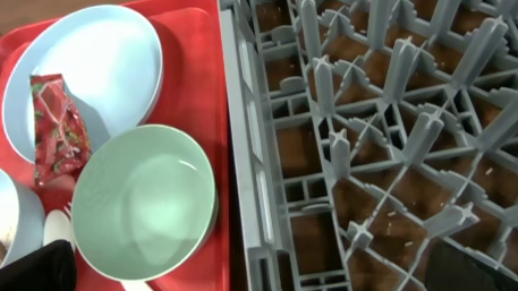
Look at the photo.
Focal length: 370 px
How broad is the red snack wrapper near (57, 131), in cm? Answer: 4.7
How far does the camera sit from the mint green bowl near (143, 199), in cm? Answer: 32.4
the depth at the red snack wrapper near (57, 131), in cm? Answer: 34.3
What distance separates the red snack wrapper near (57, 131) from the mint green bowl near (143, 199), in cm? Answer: 10.7
